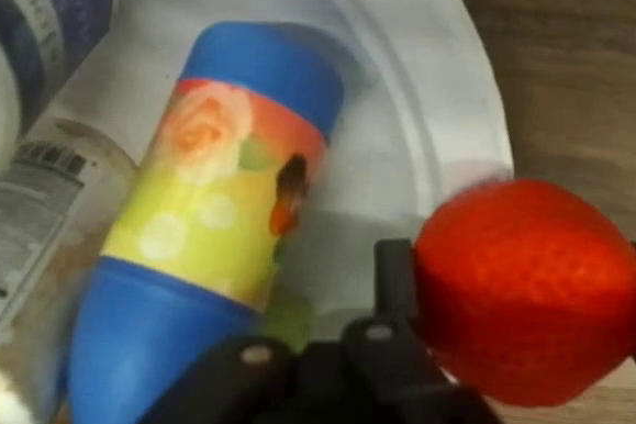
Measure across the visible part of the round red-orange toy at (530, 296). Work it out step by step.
Physical span ≈ 4.5 cm
Endpoints: (455, 197), (595, 382)
Apparent span = √((595 - 455)² + (382 - 197)²) = 232 px
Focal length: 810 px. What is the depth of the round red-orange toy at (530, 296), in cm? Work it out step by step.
Depth = focal length × physical span / apparent span = 810 × 4.5 / 232 = 15.7 cm
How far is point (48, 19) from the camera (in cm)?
13.4
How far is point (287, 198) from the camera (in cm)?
15.2
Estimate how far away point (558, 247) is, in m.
0.15
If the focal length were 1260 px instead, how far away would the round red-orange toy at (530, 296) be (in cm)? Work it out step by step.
Depth = focal length × physical span / apparent span = 1260 × 4.5 / 232 = 24.4 cm
